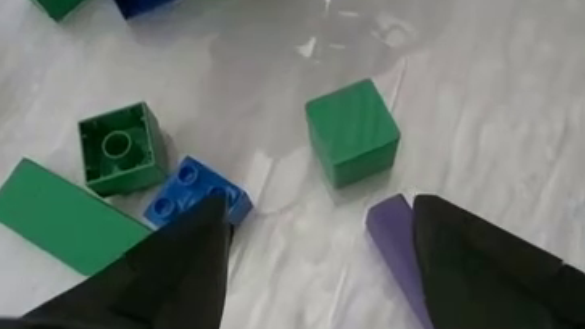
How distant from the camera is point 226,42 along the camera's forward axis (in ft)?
0.866

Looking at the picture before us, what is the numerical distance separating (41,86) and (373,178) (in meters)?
0.176

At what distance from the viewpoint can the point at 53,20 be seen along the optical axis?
0.275 meters

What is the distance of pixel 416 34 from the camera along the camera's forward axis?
0.843 ft

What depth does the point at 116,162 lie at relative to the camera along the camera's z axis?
223 mm

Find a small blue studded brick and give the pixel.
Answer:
[195,192]

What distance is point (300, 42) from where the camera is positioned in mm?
261

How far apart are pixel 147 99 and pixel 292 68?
74mm

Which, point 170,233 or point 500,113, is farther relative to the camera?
point 500,113

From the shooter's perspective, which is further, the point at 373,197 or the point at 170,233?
the point at 373,197

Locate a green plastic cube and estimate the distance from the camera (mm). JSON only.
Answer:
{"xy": [352, 131], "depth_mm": 210}

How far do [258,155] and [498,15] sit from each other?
136 mm

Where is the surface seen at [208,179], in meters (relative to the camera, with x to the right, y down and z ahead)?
(-0.035, 0.006, 0.216)

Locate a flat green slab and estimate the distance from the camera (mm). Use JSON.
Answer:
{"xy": [66, 216], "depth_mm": 218}

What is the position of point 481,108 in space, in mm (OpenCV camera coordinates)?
(85, -25, 241)

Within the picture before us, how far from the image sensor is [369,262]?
0.722 feet

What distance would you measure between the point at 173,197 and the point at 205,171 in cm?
1.7

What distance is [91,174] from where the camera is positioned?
220mm

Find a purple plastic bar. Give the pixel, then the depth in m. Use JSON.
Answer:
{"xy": [395, 239], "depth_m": 0.200}

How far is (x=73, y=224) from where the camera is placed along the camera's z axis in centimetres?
21.6

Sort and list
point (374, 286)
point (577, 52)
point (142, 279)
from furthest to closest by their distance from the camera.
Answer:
point (577, 52) → point (374, 286) → point (142, 279)

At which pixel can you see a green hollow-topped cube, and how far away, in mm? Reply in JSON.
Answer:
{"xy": [121, 147], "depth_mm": 229}
